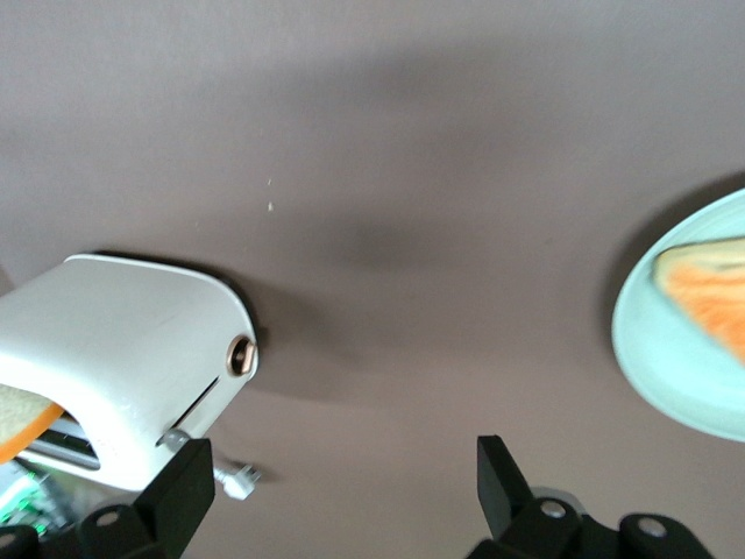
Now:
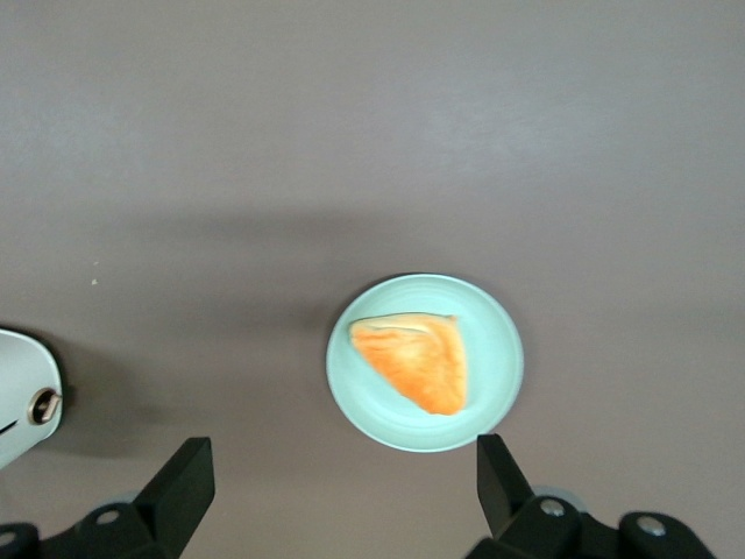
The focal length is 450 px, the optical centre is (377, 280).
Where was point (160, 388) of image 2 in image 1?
[363, 333]
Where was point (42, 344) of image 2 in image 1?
[225, 283]
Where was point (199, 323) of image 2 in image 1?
[411, 255]
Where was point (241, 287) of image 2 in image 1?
[473, 202]
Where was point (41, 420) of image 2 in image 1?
[241, 372]
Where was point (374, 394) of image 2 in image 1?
[683, 357]
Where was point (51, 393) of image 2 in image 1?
[246, 340]
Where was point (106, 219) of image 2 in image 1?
[274, 117]
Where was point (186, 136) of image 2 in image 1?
out of view
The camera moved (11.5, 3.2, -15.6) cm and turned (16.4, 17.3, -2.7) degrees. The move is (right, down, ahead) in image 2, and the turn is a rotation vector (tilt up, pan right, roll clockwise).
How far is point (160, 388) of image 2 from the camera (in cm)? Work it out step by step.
Match in image 1: (363, 333)
Lens distortion: small
Corrected for the turn = (363, 333) rotated by (-16.4, -17.3, 2.7) degrees = (207, 477)
Parallax in y = 477 − 388 = 89 px
Pixels from centre = 477 − 280 = 197 px
Depth = (focal length × move down − pixels from centre × move ahead) ÷ parallax = (450 × 3.2 − 197 × (-15.6)) ÷ 89 = (1440 − (-3073.2)) ÷ 89 = 4513.2 ÷ 89 = 50.7 cm
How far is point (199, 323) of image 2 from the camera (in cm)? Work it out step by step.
Match in image 1: (411, 255)
Lens distortion: small
Corrected for the turn = (411, 255) rotated by (-16.4, -17.3, 2.7) degrees = (269, 386)
Parallax in x = 269 − 199 = 70 px
Pixels from centre = 269 − 377 = -108 px
Depth = (focal length × move right − pixels from centre × move ahead) ÷ parallax = (450 × 11.5 − (-108) × (-15.6)) ÷ 70 = (5175 − 1684.8) ÷ 70 = 3490.2 ÷ 70 = 49.9 cm
